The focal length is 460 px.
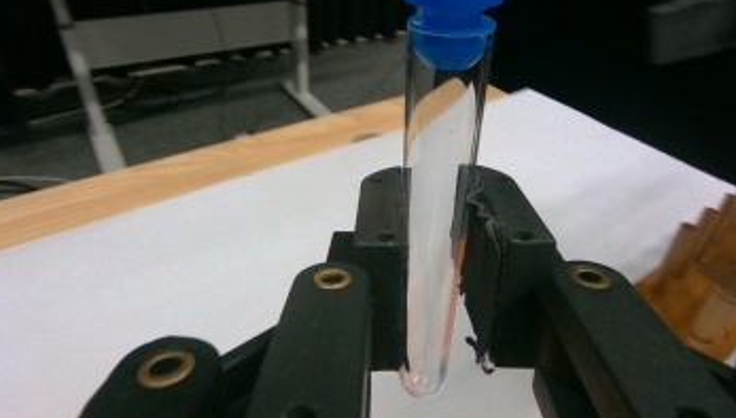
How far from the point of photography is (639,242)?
374mm

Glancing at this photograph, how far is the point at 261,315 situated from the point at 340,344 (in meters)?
0.257

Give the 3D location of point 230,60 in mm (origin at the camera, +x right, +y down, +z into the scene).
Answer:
(-643, -696, 2159)

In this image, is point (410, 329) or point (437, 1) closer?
point (437, 1)

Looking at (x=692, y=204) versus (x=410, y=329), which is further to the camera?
(x=692, y=204)

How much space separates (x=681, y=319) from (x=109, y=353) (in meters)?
0.357

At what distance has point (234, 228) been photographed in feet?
1.204

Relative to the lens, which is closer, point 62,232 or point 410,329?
point 410,329

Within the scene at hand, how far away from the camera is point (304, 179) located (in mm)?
422

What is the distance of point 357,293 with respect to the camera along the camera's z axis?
6.9 cm

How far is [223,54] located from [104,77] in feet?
1.624

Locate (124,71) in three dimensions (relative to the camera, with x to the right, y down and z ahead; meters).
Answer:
(-1.012, -0.575, 1.935)

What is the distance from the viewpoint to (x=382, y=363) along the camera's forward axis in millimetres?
87

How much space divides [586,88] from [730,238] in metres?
0.889

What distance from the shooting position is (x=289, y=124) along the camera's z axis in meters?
1.774

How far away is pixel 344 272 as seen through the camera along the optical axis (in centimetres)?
7.4

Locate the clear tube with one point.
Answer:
(440, 200)

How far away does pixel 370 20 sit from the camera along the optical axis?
245.4 centimetres
